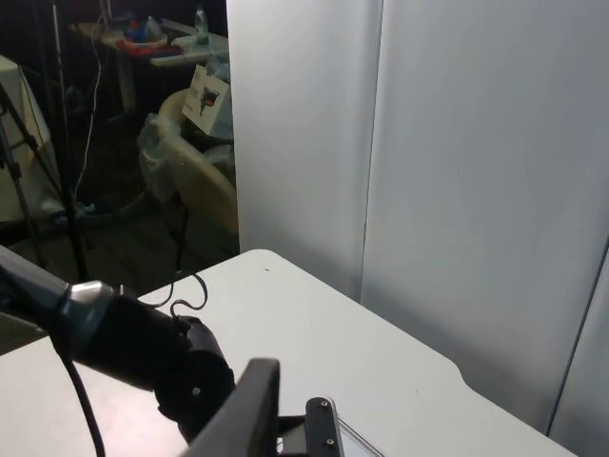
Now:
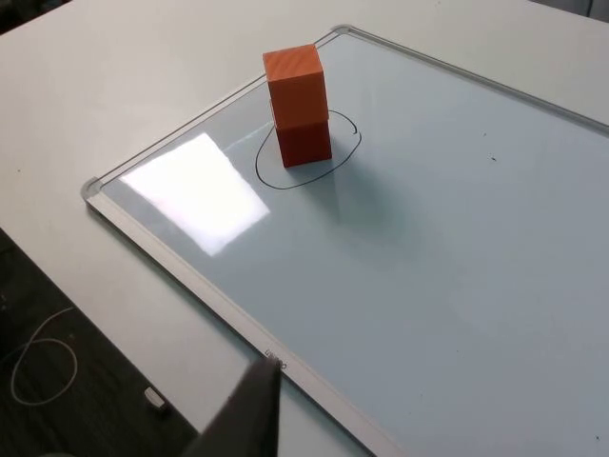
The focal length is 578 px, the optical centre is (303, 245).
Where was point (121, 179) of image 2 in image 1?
out of view
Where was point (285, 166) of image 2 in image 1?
out of view
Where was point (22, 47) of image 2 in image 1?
[26, 374]
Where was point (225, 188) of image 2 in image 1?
out of view
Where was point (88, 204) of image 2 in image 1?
out of view
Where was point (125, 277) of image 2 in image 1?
out of view
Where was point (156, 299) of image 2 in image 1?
out of view
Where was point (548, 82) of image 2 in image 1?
out of view
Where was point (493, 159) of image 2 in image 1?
out of view
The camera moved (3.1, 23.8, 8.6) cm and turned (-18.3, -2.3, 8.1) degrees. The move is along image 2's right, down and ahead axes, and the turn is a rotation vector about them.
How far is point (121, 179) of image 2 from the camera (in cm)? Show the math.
In image 1: out of view, so can't triangulate
Estimated depth ≈ 59.4 cm
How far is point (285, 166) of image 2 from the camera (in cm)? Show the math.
In image 1: out of view, so can't triangulate
Estimated depth ≈ 57.8 cm
